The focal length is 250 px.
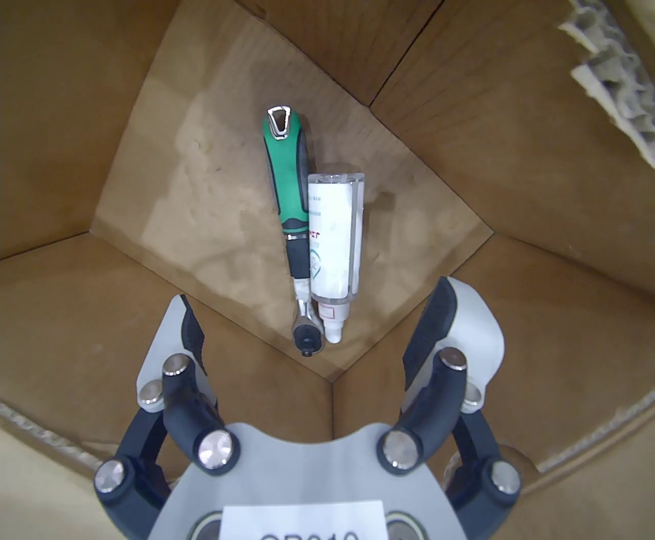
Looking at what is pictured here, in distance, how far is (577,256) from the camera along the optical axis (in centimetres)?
12.5

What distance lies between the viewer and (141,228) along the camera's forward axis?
0.688 ft

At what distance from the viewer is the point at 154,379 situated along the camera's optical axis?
8.0 cm

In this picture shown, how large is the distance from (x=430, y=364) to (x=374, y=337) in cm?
17.7

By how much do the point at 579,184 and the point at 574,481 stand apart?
119 mm

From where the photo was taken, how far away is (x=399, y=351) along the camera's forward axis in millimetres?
219

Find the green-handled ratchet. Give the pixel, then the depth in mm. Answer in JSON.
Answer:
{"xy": [288, 169], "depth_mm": 165}

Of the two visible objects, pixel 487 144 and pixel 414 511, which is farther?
pixel 487 144

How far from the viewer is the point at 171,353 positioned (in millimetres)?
86

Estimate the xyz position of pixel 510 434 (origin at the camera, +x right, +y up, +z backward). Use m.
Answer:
(0.094, -0.080, -0.115)

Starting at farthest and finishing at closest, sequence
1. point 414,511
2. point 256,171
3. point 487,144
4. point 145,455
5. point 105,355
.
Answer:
1. point 256,171
2. point 105,355
3. point 487,144
4. point 145,455
5. point 414,511

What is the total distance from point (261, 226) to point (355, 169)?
89 millimetres

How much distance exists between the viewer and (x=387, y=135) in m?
0.17

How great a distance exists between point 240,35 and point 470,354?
8.84 inches

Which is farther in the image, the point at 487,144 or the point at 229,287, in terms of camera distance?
the point at 229,287

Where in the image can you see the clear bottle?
(335, 234)

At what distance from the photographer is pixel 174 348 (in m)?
0.09

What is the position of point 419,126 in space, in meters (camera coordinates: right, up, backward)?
(0.056, 0.082, -0.134)

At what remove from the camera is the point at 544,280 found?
0.14 m
